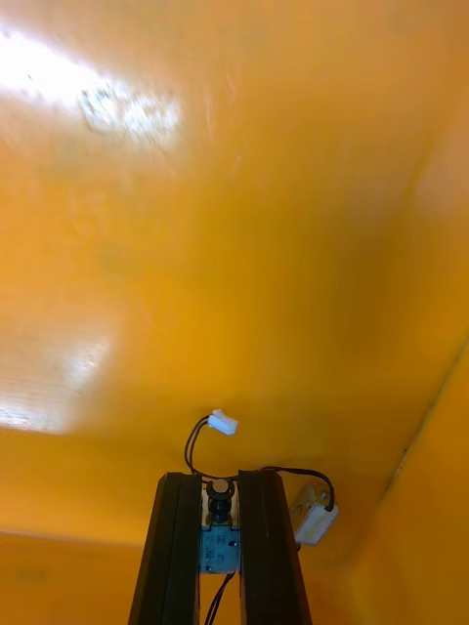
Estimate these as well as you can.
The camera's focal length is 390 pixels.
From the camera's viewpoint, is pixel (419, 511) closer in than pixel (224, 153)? No
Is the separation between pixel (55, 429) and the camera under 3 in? No
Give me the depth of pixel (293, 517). Approx. 5.7 in
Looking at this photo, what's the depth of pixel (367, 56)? Approx. 3.6 in
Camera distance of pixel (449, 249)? Approx. 4.4 in
